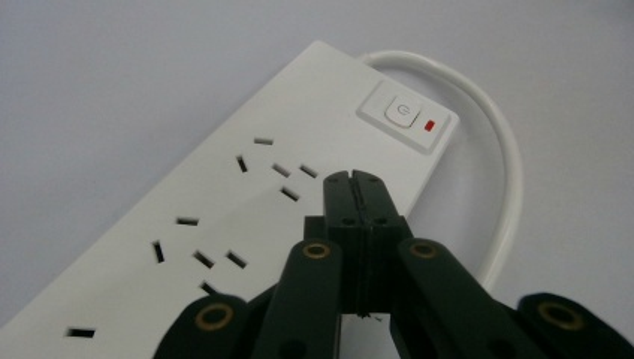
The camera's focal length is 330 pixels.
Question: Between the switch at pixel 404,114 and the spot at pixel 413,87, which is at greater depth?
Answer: the spot at pixel 413,87

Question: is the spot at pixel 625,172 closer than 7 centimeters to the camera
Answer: no

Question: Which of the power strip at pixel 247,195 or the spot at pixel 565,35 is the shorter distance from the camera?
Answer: the power strip at pixel 247,195

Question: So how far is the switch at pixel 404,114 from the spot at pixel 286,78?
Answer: 5.8 centimeters

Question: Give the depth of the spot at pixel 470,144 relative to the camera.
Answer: 17.8 centimeters

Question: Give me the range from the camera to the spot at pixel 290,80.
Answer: 15.5 centimeters

